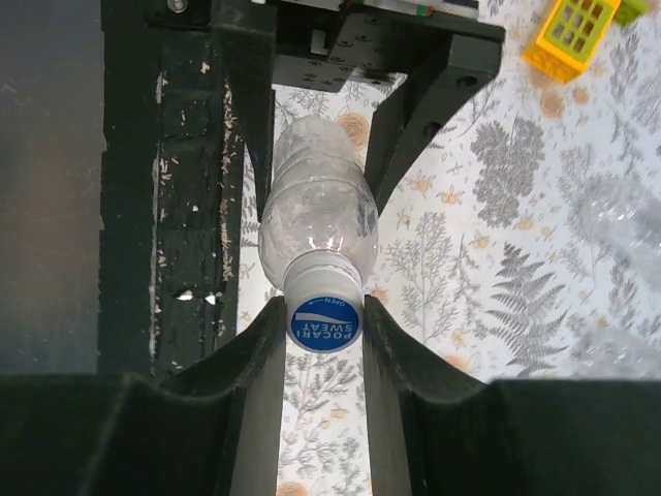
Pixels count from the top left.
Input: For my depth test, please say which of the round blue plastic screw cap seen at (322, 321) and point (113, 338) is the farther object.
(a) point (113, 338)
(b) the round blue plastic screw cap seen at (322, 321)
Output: (a)
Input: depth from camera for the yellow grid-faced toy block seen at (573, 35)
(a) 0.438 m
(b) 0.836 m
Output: (a)
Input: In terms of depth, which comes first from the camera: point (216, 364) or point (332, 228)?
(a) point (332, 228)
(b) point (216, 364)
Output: (b)
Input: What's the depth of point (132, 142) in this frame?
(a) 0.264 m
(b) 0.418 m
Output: (b)
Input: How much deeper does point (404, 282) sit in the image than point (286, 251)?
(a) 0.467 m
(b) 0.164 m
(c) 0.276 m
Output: (c)
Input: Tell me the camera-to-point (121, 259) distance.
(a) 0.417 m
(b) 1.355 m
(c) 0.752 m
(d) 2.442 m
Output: (a)
